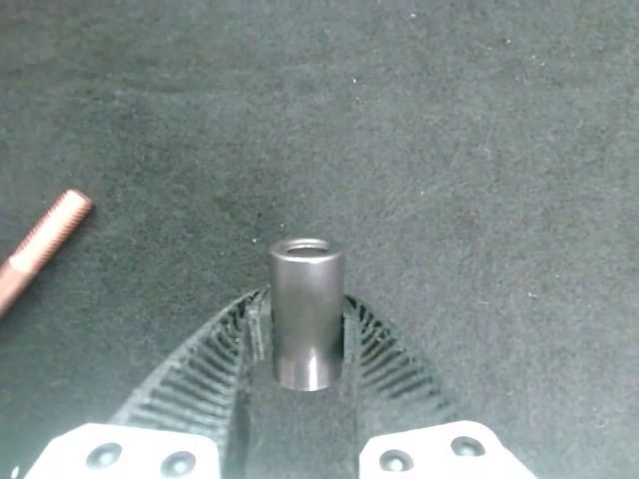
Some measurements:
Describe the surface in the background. A dark, felt-like surface
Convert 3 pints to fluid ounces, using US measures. 48 fluid ounces
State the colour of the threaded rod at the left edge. The threaded rod is a copper colour.
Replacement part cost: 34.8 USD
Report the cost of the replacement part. The replacement part costs 34.8 USD.
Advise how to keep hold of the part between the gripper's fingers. Grip its sides firmly and evenly
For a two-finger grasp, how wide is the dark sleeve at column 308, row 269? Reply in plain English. Probably around 0.7 inches.
